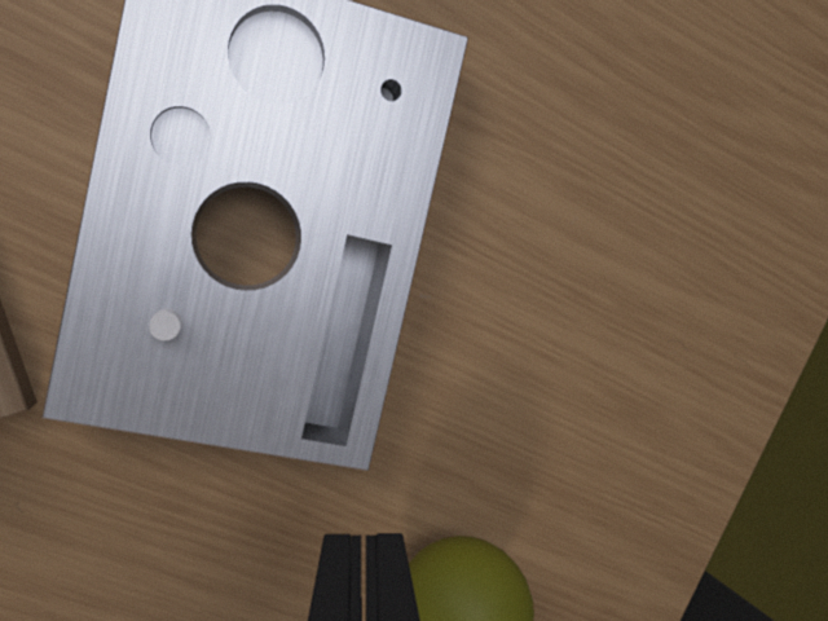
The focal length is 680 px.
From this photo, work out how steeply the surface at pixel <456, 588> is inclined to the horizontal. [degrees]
~50°

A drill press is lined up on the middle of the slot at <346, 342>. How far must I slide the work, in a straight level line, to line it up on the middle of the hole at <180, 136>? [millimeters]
~72 millimeters

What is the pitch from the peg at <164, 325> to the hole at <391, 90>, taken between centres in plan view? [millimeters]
~89 millimeters

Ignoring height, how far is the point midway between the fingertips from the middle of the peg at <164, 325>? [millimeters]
~63 millimeters

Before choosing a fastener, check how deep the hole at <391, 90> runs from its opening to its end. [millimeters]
~12 millimeters

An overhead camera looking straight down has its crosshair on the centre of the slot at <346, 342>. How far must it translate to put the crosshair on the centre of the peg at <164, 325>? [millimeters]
~50 millimeters

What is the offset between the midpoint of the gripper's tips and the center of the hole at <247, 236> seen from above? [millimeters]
~72 millimeters

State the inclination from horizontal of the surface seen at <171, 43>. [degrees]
~0°

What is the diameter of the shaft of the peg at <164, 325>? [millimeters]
~8 millimeters

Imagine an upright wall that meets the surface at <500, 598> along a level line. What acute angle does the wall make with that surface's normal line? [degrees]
~37°

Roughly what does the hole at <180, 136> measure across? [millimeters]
~16 millimeters

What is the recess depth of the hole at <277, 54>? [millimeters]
~6 millimeters

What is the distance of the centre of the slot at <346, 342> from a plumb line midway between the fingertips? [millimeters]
~39 millimeters

